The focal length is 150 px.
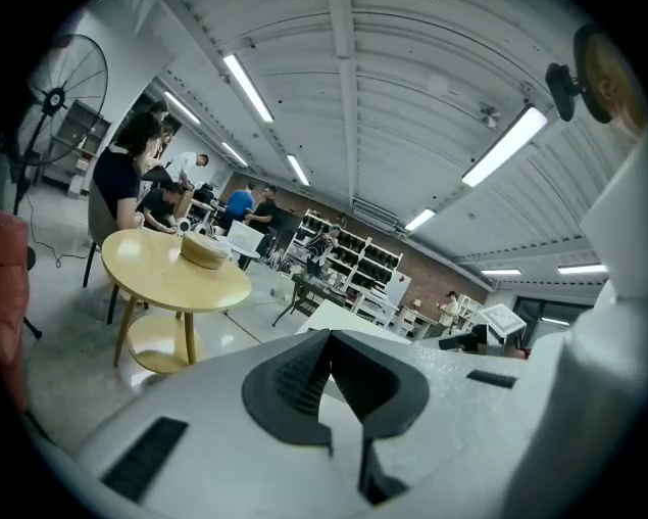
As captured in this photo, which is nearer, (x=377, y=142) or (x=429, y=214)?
(x=377, y=142)

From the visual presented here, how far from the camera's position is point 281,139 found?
294.6 centimetres

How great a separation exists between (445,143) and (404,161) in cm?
76.6

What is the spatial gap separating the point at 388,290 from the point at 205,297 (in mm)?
4187

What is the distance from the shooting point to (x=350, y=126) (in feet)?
5.527

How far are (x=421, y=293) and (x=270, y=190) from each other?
4754 millimetres

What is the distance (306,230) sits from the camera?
4.335 m

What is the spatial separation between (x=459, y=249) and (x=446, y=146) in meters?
3.298

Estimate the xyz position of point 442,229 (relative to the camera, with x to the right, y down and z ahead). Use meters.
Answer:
(2.849, -0.719, 3.126)

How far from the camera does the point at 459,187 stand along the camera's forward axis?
177.9 centimetres

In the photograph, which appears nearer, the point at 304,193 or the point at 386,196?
the point at 386,196

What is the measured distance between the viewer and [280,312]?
6.794 feet

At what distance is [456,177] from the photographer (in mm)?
1655

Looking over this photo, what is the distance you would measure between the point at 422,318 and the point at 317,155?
200.73 inches

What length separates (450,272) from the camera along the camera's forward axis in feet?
13.139

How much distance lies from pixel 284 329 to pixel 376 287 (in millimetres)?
1567

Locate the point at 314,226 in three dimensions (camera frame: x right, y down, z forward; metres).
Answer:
(-0.266, -0.960, 4.379)

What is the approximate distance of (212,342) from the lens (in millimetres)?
993

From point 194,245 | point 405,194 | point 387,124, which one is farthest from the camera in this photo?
point 405,194

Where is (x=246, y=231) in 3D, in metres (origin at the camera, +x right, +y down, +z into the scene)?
(-0.803, -0.289, 1.487)

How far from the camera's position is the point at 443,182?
1.914 metres

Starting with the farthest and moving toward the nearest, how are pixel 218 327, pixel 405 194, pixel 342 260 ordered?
1. pixel 342 260
2. pixel 405 194
3. pixel 218 327

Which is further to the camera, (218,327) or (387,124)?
(387,124)
